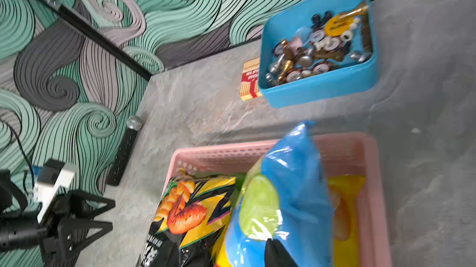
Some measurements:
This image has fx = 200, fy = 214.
[request] Sideways distance, fingertips to the yellow bag at (x=345, y=237)?
[reply] Right 13.9 centimetres
[request] Along the gripper's pointing direction, how far is the fingertip plane from the yellow bag at (x=345, y=237)?
[reply] About 9.1 centimetres
